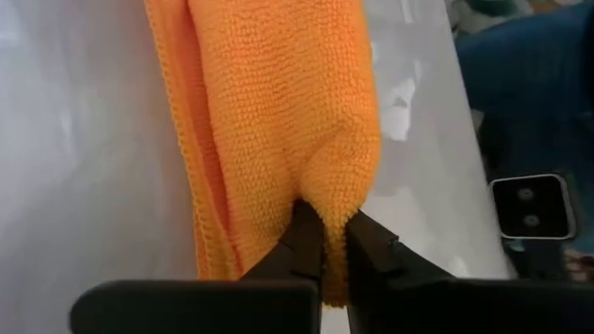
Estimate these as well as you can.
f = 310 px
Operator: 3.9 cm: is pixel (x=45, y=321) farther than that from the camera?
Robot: Yes
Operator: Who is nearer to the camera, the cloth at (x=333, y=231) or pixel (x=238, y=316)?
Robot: pixel (x=238, y=316)
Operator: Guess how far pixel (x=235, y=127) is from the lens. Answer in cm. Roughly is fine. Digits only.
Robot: 10
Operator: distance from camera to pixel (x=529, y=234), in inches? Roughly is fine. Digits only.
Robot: 8
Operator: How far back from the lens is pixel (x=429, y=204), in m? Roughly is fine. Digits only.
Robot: 0.19
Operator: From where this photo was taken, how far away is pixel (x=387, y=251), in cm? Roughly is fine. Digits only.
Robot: 7
